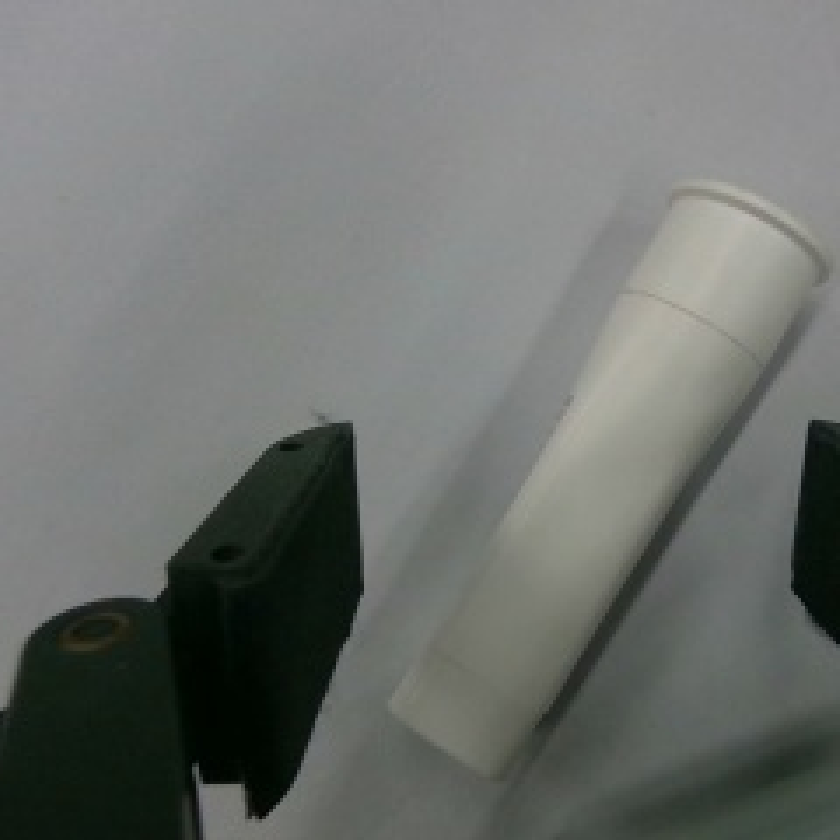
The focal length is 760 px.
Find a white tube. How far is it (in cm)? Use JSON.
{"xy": [614, 463], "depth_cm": 10.8}
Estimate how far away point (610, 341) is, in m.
0.11
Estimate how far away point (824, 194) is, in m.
0.13
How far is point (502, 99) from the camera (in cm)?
13.6
